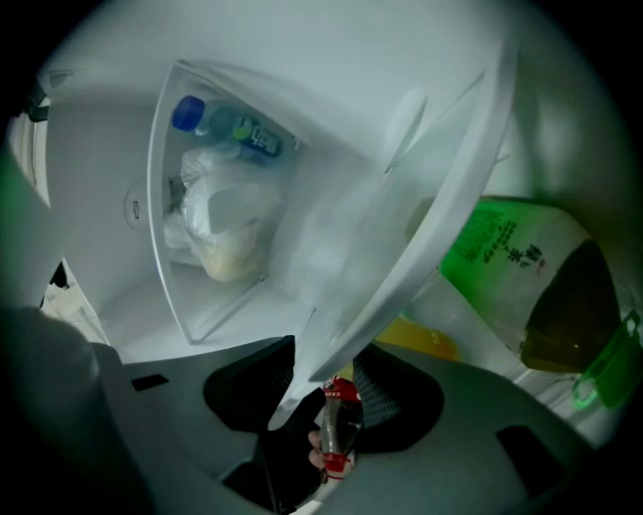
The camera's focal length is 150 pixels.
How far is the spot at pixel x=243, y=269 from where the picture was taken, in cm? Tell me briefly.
Around 33.9 cm.

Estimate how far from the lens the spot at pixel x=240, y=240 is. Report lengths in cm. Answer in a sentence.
I'd estimate 27.8 cm.

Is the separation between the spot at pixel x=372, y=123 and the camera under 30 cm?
yep

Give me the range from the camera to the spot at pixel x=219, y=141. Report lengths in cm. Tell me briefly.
Close to 14.2 cm.

